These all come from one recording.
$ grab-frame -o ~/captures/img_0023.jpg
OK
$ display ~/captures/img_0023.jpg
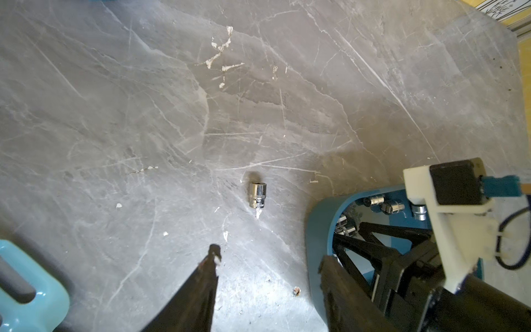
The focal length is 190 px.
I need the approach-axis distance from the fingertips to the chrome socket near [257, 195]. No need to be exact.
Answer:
11 centimeters
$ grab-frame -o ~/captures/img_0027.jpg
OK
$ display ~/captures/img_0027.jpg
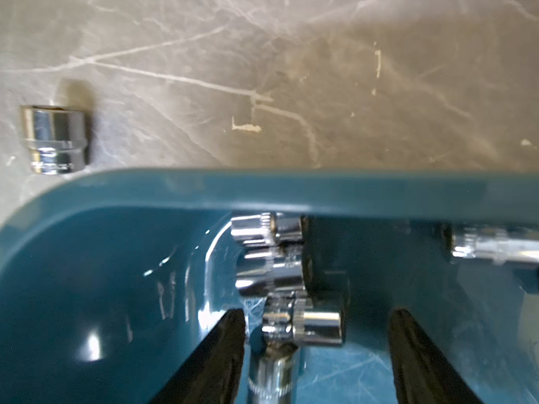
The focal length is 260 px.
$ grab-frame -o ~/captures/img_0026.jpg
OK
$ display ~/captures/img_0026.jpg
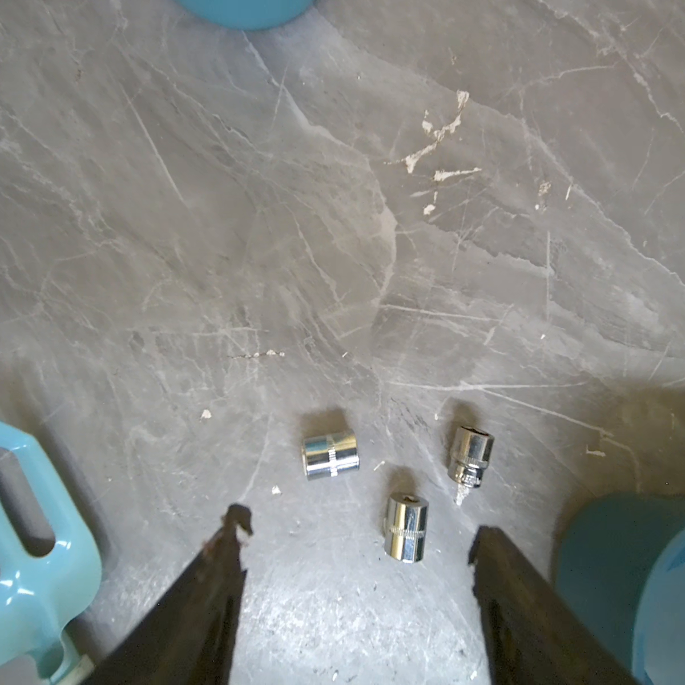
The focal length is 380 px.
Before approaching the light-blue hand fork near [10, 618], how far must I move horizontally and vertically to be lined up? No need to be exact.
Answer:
left by 15 centimeters, down by 9 centimeters
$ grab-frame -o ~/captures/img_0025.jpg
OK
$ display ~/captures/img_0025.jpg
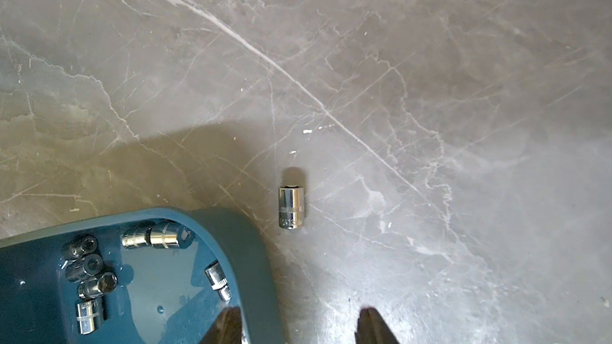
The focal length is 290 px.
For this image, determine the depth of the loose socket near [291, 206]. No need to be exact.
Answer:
21 centimeters
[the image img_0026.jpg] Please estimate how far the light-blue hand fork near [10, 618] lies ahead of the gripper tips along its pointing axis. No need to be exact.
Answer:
3 centimeters
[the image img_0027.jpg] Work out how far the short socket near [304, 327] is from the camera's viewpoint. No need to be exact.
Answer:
9 centimeters
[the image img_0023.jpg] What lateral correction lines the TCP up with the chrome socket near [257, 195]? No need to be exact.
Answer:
left by 1 centimeter
